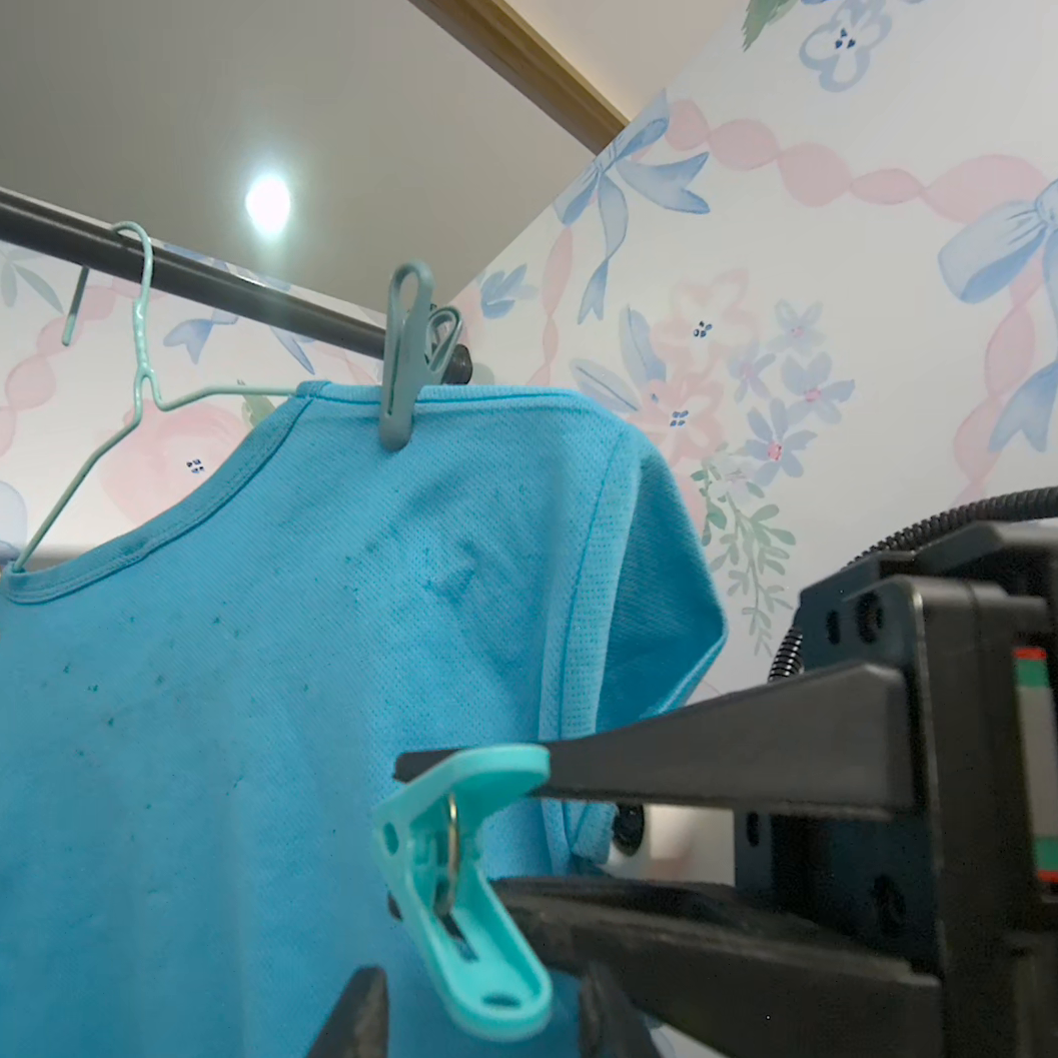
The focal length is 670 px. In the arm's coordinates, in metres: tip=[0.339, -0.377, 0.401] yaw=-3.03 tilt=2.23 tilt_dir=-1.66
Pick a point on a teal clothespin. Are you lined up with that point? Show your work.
Teal clothespin: pixel (421, 871)
Spot straight below the gripper: (484, 988)
Gap right in the image ≈ -0.005 m
Gap up in the image ≈ 0.001 m
Image right, in the arm's axes = (cos(yaw), sin(yaw)) = (cos(-3.03), sin(-3.03)) = (-0.994, -0.111)
Image up, in the arm's axes = (-sin(yaw), cos(yaw)) = (0.111, -0.994)
Move = gap right × image right + gap up × image up = -0.005 × (-0.994, -0.111) + 0.001 × (0.111, -0.994) = (0.005, 0.000) m
New position = tip + move = (0.339, -0.377) + (0.005, 0.000) = (0.344, -0.377) m
Distance to move = √(0.005² + 0.000²) = 0.005 m
Lined up (within 0.02 m)? 0.005 < 0.02, so yes
